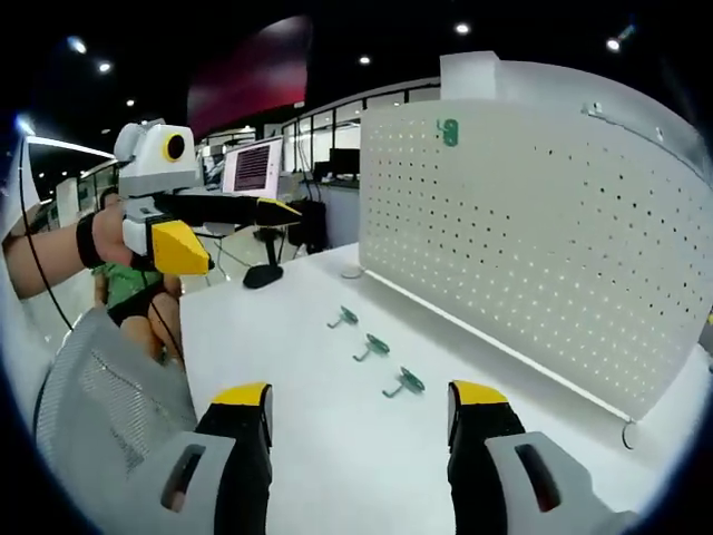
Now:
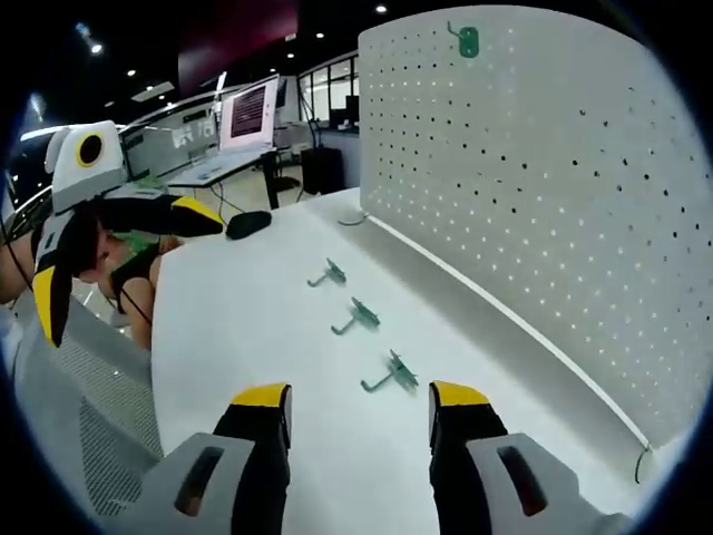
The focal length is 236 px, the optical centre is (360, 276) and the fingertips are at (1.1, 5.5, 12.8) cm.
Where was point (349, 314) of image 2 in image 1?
[365, 347]
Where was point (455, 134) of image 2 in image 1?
[439, 206]
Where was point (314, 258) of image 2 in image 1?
[326, 305]
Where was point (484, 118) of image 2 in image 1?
[461, 194]
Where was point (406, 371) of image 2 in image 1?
[415, 380]
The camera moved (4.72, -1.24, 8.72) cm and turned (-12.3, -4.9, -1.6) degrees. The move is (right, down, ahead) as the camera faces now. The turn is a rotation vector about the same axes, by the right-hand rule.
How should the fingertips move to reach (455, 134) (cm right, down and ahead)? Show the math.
In image 1: (439, 206)
Lens distortion: too large to triangulate
Depth by eye ≈ 22.5 cm
Right of the camera ≈ 11.2 cm
Down from the camera ≈ -16.7 cm
Offset = (right, down, depth) - fingertips = (11.2, -16.7, 22.5) - (1.1, 5.5, 12.8) = (10.1, -22.2, 9.7) cm
Between the fingers? no
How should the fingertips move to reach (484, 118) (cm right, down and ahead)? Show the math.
In image 1: (461, 194)
Lens distortion: too large to triangulate
Depth by eye ≈ 18.4 cm
Right of the camera ≈ 13.2 cm
Down from the camera ≈ -16.8 cm
Offset = (right, down, depth) - fingertips = (13.2, -16.8, 18.4) - (1.1, 5.5, 12.8) = (12.1, -22.3, 5.6) cm
Between the fingers? no
